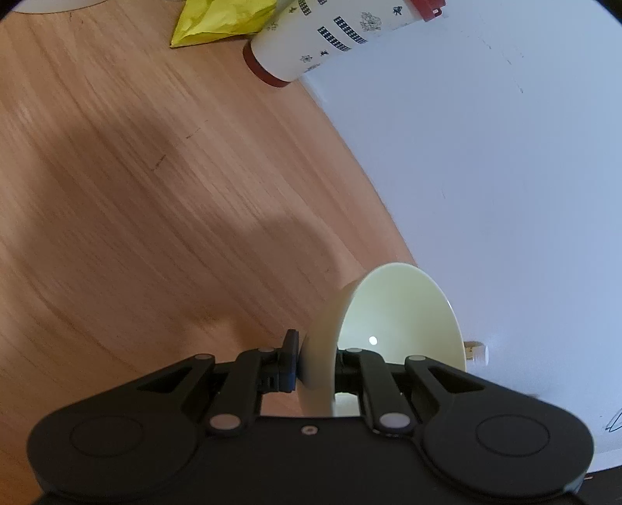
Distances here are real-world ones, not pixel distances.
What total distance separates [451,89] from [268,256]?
258 millimetres

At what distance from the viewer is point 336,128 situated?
0.331 metres

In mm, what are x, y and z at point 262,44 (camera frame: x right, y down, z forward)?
(-47, -206, 212)

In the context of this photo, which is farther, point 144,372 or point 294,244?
point 294,244

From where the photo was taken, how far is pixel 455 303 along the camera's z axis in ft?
1.534

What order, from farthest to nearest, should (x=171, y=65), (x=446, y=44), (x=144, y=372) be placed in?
1. (x=446, y=44)
2. (x=171, y=65)
3. (x=144, y=372)

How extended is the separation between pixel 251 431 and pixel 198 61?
10.24 inches

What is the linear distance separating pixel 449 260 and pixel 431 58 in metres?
0.291

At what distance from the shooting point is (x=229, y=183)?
7.80 inches

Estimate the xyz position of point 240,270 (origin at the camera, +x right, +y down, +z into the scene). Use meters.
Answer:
(-0.048, 0.005, 0.192)

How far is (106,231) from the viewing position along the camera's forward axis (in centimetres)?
12.6

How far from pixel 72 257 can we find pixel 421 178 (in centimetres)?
36.1

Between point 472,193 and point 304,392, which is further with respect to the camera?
point 472,193

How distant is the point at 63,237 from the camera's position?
0.350 ft

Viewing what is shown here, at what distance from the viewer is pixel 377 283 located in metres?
0.170

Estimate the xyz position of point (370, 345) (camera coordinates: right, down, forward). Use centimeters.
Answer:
(3.8, 5.4, 18.2)

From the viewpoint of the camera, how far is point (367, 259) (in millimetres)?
322

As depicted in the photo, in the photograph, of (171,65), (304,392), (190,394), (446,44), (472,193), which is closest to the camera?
(190,394)

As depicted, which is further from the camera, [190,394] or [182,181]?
[182,181]

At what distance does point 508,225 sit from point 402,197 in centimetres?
15.6

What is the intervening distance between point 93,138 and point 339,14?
8.03 inches

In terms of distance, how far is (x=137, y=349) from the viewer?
5.09 inches

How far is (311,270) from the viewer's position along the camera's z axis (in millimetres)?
248
